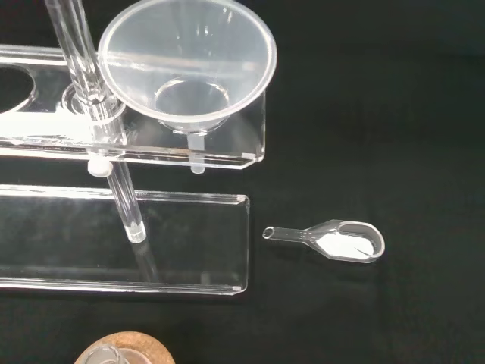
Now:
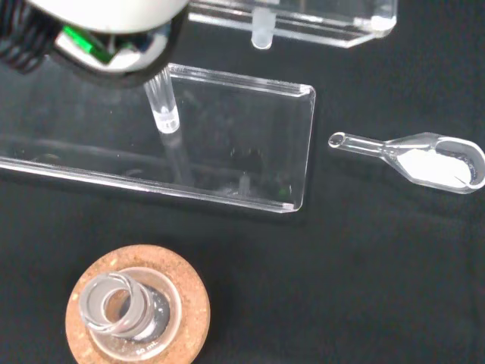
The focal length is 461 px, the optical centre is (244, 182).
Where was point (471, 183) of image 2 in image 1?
[374, 254]
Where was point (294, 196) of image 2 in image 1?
[241, 280]
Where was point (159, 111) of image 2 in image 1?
[129, 225]
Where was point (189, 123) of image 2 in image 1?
[153, 233]
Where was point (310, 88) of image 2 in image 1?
[244, 196]
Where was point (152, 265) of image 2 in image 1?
[131, 346]
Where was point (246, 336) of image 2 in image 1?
out of view
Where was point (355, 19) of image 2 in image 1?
[243, 153]
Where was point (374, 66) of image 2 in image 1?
[291, 176]
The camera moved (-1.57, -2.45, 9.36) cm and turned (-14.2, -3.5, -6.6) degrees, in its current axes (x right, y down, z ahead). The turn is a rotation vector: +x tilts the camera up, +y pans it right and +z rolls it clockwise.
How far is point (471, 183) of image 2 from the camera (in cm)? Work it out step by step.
In image 1: (374, 254)
Lens distortion: small
Corrected for the turn = (374, 254) rotated by (14.2, 3.5, 6.6) degrees = (401, 156)
Disparity in x = 401 − 471 = -70 px
Pixels from centre = 401 − 244 = 157 px
Depth = (focal length × move right − pixels from centre × move ahead) ÷ disparity = (461 × (-1.57) − 157 × 9.36) ÷ (-70) = (-723.77 − 1469.52) ÷ (-70) = -2193.29 ÷ (-70) = 31.3 cm
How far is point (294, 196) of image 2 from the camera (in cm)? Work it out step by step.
In image 1: (241, 280)
Lens distortion: small
Corrected for the turn = (241, 280) rotated by (14.2, 3.5, 6.6) degrees = (265, 165)
Disparity in y = 165 − 196 = -31 px
Pixels from centre = 165 − 182 = -17 px
Depth = (focal length × move down − pixels from centre × move ahead) ÷ disparity = (461 × (-2.45) − (-17) × 9.36) ÷ (-31) = (-1129.45 − (-159.12)) ÷ (-31) = -970.33 ÷ (-31) = 31.3 cm
